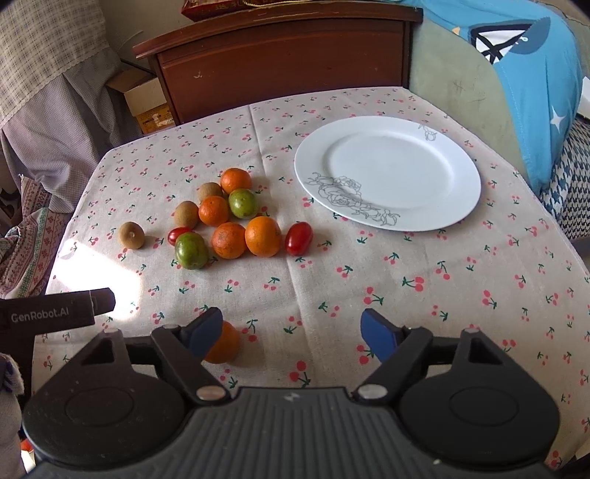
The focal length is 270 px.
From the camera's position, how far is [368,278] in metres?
0.201

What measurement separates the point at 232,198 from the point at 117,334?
0.604 ft

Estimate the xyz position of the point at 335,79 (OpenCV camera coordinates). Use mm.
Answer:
(79, -298, 417)

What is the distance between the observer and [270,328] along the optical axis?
0.187m

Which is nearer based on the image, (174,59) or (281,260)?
(281,260)

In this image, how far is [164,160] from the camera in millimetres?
349

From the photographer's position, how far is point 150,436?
0.039m

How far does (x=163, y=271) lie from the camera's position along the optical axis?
23.1 cm

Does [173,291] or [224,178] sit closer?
[173,291]

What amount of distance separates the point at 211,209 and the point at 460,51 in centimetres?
39.4

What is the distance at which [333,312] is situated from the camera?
0.617ft

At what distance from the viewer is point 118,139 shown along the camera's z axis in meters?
0.507

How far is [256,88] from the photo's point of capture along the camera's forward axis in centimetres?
41.5

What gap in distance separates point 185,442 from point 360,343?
0.493ft

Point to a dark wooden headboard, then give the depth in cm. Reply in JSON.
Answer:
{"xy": [280, 66], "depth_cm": 39.0}

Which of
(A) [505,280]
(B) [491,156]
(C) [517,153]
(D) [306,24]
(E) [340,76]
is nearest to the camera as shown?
(A) [505,280]

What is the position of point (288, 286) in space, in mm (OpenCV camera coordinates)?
(-2, 29, 207)

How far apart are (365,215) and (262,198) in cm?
10.5
